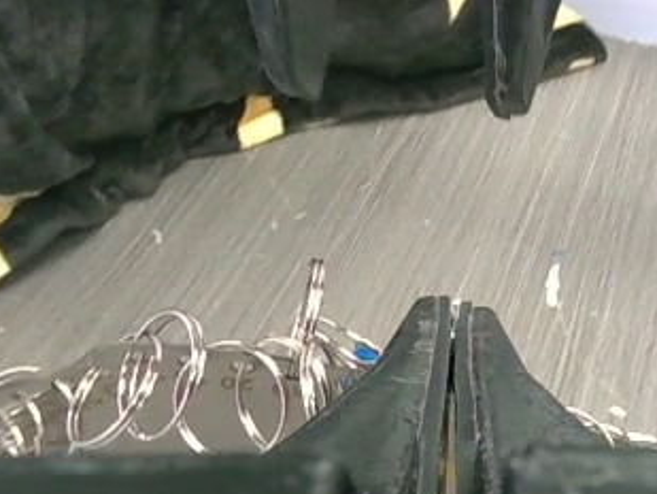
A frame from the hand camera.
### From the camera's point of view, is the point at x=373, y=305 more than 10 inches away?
Yes.

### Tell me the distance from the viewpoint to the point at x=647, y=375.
17 inches.

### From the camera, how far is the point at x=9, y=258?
20 inches.

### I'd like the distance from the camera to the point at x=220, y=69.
21 inches.

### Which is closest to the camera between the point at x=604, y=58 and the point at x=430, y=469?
The point at x=430, y=469.

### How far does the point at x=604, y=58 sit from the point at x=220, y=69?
12 inches.

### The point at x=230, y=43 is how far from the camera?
21 inches.

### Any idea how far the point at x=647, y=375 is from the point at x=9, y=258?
15 inches.

